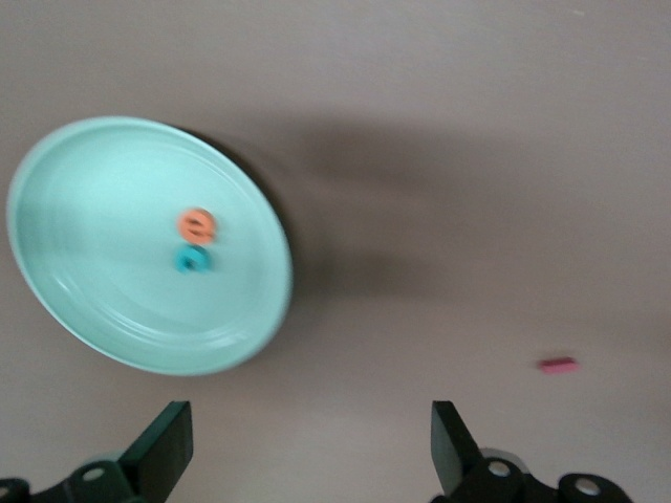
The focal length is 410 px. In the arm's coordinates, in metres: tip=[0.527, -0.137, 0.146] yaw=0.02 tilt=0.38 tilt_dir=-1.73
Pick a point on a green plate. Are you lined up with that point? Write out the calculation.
Green plate: at (101, 191)
Spot straight below the gripper: (338, 248)
Error right in the picture ≈ -0.166 m
Error up in the picture ≈ 0.045 m
Picture right, in the arm's axes = (cos(yaw), sin(yaw)) = (cos(0.02), sin(0.02)) = (1.000, 0.020)
Picture up, in the arm's axes = (-sin(yaw), cos(yaw)) = (-0.020, 1.000)
Move = error right × picture right + error up × picture up = -0.166 × (1.000, 0.020) + 0.045 × (-0.020, 1.000) = (-0.167, 0.042) m
New position = tip + move = (0.527, -0.137) + (-0.167, 0.042) = (0.360, -0.095) m
Length of the move = √((-0.167)² + 0.042²) = 0.172 m
Lined up (within 0.02 m)? 0.172 ≥ 0.02, so no
